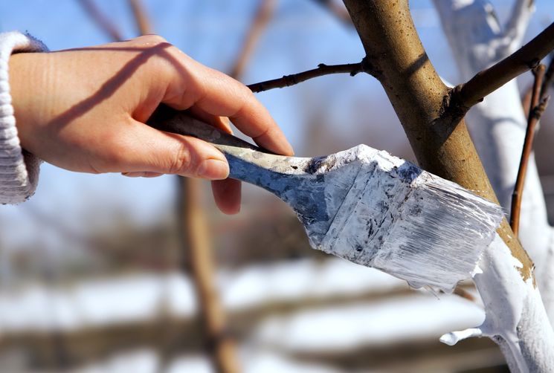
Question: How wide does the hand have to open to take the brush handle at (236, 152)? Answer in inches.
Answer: 0.9 inches

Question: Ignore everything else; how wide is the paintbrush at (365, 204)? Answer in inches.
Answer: 2.4 inches

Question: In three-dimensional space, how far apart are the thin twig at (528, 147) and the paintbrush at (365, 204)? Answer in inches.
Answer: 5.8 inches

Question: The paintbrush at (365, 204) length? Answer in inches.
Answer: 7.7 inches

